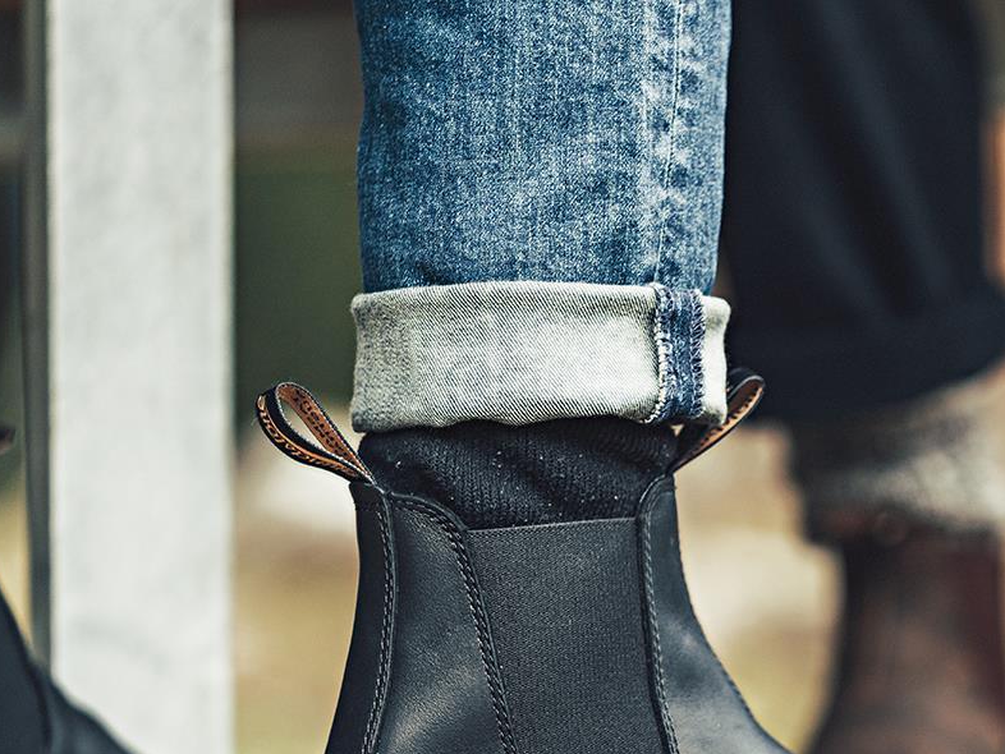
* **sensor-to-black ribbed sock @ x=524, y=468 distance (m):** 1.048
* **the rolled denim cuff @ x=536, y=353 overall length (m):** 0.117
